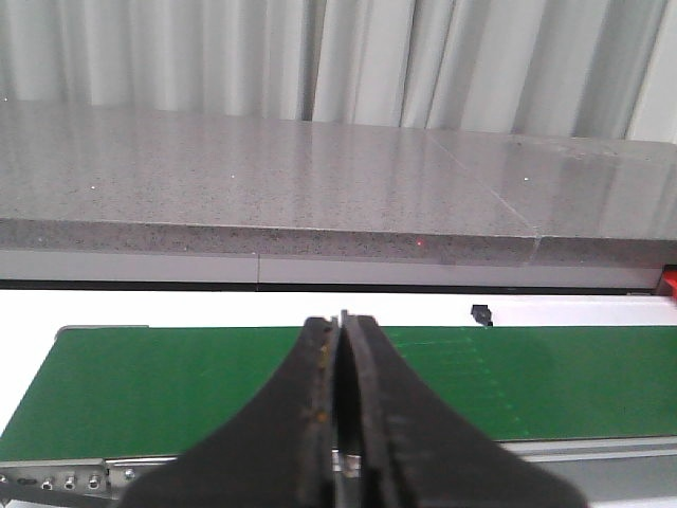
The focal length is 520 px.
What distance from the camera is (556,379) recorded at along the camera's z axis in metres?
0.471

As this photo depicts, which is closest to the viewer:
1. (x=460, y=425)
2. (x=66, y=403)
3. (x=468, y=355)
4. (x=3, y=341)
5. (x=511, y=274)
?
(x=460, y=425)

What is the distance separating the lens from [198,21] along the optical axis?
44.86 inches

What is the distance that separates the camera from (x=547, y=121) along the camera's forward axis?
132.7 centimetres

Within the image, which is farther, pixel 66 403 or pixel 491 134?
pixel 491 134

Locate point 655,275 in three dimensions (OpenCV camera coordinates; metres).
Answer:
(0.464, 0.066, 0.769)

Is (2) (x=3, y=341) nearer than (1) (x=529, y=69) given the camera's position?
Yes

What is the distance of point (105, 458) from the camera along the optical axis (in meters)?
0.353

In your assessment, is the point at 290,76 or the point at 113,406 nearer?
the point at 113,406

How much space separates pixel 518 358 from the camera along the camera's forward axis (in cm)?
49.6

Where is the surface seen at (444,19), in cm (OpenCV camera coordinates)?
(23.5, -47.2, 116.6)

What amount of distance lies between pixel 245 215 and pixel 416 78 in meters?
0.706

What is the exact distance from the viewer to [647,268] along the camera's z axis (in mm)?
758

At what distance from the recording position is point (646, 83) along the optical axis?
4.184ft

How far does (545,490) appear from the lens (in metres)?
0.057

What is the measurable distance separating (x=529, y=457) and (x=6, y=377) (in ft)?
1.592

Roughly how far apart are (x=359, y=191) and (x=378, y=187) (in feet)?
0.123

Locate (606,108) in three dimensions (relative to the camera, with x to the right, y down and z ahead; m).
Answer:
(0.672, -0.307, 1.315)

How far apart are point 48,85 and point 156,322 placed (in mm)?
826

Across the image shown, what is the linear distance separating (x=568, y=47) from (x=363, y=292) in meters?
0.904

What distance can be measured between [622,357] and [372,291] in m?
0.315

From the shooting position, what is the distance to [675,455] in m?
0.439

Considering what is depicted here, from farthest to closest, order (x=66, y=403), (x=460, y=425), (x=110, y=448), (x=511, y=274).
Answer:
1. (x=511, y=274)
2. (x=66, y=403)
3. (x=110, y=448)
4. (x=460, y=425)
